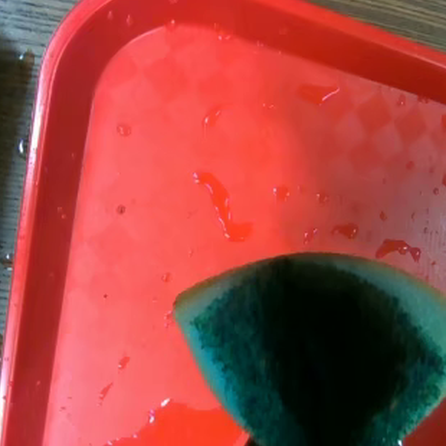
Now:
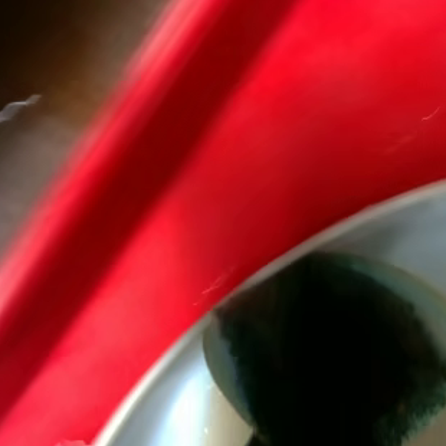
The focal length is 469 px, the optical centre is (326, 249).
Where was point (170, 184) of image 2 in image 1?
[48, 377]
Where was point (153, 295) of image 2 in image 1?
[68, 425]
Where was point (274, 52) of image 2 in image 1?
[63, 302]
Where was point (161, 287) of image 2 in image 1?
[70, 420]
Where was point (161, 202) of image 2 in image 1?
[49, 385]
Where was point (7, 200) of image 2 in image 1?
out of view
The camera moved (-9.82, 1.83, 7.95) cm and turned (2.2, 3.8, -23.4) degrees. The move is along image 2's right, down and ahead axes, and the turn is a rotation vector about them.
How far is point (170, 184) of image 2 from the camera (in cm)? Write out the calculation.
In image 1: (48, 377)
Lens distortion: small
Without the rotation = (48, 377) rotated by (-2.2, -3.8, 23.4) degrees = (-31, 268)
Disparity in x = -31 - 170 = -201 px
Pixels from centre = -31 - 326 = -357 px
Depth = (focal length * move right - pixels from centre * move ahead) / disparity = (469 * (-9.82) - (-357) * 7.95) / (-201) = (-4605.58 - (-2838.15)) / (-201) = -1767.43 / (-201) = 8.8 cm
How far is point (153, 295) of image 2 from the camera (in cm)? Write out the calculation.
In image 1: (68, 425)
Lens distortion: small
Without the rotation = (68, 425) rotated by (-2.2, -3.8, 23.4) degrees = (-33, 323)
Disparity in x = -33 - 153 = -186 px
Pixels from centre = -33 - 326 = -359 px
Depth = (focal length * move right - pixels from centre * move ahead) / disparity = (469 * (-9.82) - (-359) * 7.95) / (-186) = (-4605.58 - (-2854.05)) / (-186) = -1751.53 / (-186) = 9.4 cm
